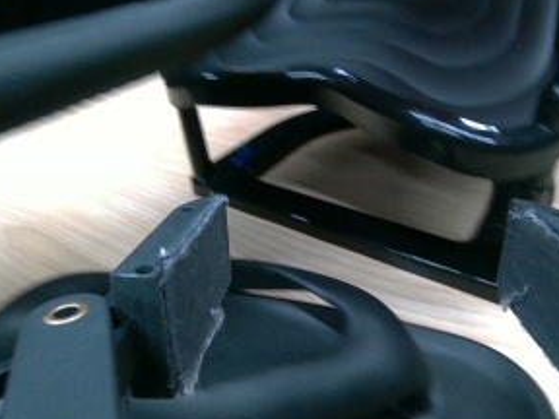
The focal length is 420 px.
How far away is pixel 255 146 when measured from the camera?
1.315ft

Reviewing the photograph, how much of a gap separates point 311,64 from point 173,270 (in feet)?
0.61

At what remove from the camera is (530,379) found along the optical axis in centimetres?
17.2

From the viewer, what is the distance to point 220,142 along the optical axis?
445 millimetres

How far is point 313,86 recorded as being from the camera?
9.11 inches

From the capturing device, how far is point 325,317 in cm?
21.2

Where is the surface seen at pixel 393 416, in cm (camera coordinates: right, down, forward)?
(4.8, 8.8, 17.4)

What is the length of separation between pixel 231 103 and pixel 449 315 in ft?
0.60

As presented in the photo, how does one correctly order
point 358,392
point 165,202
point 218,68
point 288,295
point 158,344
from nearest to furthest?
1. point 158,344
2. point 358,392
3. point 288,295
4. point 218,68
5. point 165,202

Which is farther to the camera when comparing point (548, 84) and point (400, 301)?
point (400, 301)

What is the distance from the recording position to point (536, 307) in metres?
0.08

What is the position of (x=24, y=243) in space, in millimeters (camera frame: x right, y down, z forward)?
(-190, 26, 341)

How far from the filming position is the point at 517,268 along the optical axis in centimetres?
8.7

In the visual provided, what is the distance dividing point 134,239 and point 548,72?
0.29 metres

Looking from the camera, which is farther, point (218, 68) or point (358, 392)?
point (218, 68)

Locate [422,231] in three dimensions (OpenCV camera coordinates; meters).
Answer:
(0.095, 0.015, 0.271)

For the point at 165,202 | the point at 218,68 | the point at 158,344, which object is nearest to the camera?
the point at 158,344

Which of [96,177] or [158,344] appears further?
[96,177]

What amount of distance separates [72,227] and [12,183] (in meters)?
0.12

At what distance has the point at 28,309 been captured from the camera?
0.829ft

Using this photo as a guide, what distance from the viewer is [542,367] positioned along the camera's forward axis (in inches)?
7.74

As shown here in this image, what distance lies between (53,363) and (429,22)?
0.847 feet

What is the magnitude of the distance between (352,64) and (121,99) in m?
0.44
